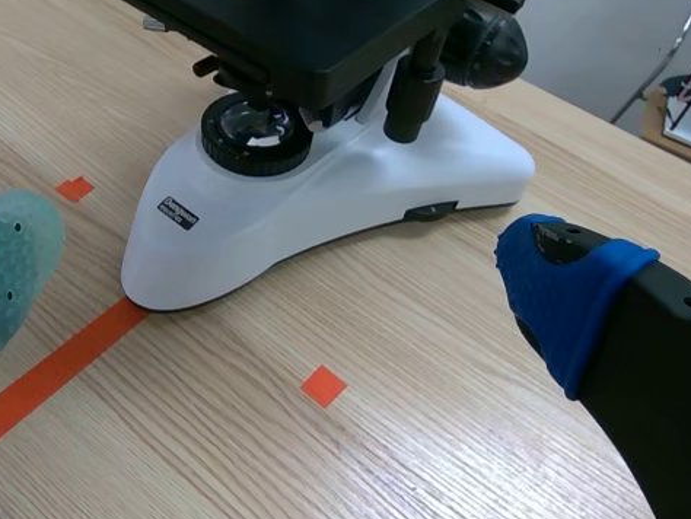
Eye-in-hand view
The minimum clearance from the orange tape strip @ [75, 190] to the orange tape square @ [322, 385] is 20 centimetres.
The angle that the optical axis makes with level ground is 51 degrees.
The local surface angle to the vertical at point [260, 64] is 7 degrees.
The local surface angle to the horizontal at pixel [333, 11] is 0 degrees.
